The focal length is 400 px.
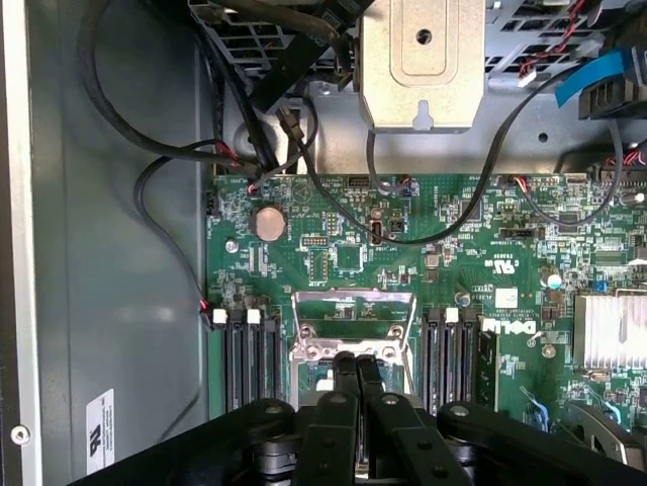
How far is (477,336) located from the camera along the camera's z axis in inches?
9.33

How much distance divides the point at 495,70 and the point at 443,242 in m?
0.107

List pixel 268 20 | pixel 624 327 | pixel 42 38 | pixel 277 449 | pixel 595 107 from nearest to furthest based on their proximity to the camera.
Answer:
pixel 277 449 → pixel 42 38 → pixel 268 20 → pixel 595 107 → pixel 624 327

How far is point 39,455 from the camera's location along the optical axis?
102 mm

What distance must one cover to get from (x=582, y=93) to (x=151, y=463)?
0.743 feet

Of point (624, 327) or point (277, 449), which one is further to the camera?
point (624, 327)

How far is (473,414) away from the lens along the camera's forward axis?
9.8cm

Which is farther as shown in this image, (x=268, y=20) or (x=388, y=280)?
(x=388, y=280)

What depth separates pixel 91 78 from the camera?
12.5cm

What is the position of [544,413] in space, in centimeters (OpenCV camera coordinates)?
(12.8, 9.6, 22.8)

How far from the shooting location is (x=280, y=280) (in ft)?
0.815

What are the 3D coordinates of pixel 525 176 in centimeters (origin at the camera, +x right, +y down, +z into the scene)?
(11.2, -3.9, 22.0)

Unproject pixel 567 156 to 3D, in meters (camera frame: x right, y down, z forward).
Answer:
(0.155, -0.058, 0.250)

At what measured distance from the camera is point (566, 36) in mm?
187

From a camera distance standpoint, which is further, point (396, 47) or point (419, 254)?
point (419, 254)

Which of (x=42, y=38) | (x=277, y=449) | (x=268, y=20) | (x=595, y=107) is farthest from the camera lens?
(x=595, y=107)

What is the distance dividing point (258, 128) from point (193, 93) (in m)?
0.042

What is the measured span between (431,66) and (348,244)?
0.116m

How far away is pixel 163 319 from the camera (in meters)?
0.196

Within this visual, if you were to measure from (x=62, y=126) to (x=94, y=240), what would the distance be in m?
0.040

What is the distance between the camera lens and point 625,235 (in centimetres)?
23.6

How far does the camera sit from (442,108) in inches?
6.21

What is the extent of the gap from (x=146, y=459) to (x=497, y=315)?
21.7cm
